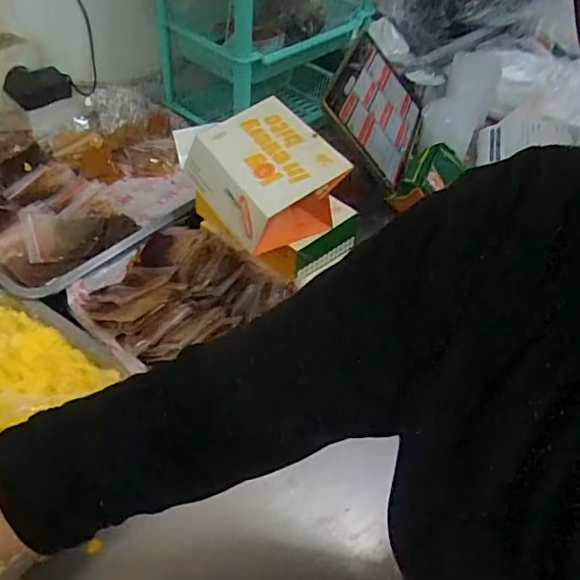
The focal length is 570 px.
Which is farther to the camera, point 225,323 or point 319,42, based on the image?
point 319,42

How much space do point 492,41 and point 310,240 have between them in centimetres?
80.8

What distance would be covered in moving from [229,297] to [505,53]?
0.87 metres

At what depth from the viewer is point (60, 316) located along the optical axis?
0.63 meters

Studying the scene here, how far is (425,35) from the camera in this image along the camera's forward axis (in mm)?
1139

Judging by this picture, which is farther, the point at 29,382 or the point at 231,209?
the point at 231,209

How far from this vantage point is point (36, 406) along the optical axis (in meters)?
0.56

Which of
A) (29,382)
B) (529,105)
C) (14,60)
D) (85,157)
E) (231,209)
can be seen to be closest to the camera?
(29,382)

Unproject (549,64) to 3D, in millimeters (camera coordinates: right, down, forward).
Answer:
(521, -452, 1147)

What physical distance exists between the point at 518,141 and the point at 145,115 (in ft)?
2.06

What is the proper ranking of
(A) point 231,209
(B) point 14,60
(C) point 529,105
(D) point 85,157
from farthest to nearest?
1. (C) point 529,105
2. (D) point 85,157
3. (B) point 14,60
4. (A) point 231,209

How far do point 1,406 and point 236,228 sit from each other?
1.036ft

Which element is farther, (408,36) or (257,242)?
(408,36)

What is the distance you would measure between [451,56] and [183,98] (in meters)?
0.52

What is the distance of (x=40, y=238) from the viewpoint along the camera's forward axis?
0.70m

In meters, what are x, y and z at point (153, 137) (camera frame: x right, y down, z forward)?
(-0.215, -0.241, 0.901)

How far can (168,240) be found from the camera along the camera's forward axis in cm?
71.9

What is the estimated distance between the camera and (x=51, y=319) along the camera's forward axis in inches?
24.60

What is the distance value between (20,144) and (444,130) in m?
0.67

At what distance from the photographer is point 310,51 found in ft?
2.93

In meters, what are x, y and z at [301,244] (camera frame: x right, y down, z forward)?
(0.014, -0.053, 0.666)

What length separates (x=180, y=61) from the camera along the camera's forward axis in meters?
0.94

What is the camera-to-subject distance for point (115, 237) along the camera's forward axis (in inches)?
28.62
